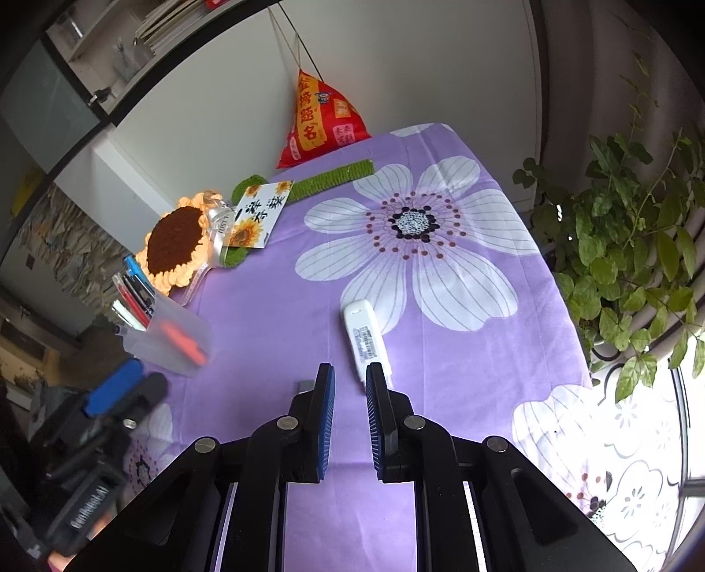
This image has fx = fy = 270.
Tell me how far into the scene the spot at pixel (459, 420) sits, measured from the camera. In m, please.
0.169 m.
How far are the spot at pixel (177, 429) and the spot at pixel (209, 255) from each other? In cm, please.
23.3 cm.
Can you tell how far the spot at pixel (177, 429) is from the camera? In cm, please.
25.2 cm.
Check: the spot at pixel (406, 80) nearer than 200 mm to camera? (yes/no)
No.
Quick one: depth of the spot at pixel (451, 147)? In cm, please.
30.8 cm.
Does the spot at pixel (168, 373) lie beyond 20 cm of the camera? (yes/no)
Yes.
